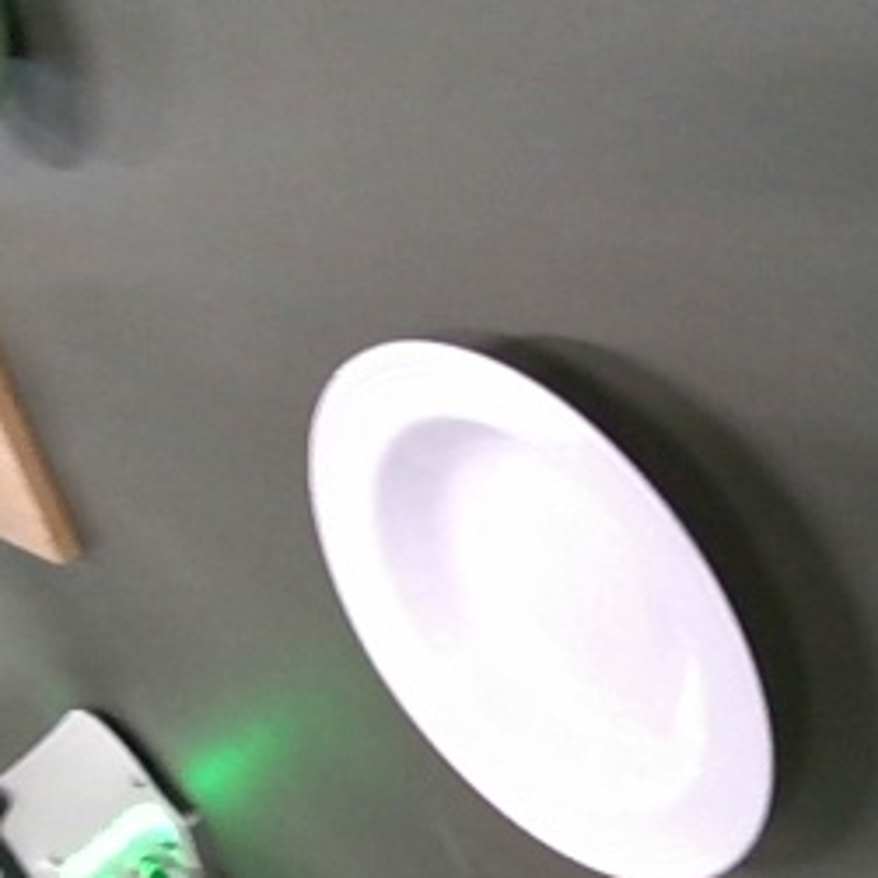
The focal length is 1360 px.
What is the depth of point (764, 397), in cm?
38.8
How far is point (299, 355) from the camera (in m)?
0.562
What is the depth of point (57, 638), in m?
1.014
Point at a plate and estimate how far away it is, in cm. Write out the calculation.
Pixel: (547, 620)
Edge pixels: (358, 359), (722, 868)
Span in the image = sqrt((722 - 358)^2 + (868 - 359)^2) = 626 px
Physical span ≈ 21.4 cm
Depth = focal length * physical span / span in the image = 1360 * 21.4 / 626 = 46.5 cm
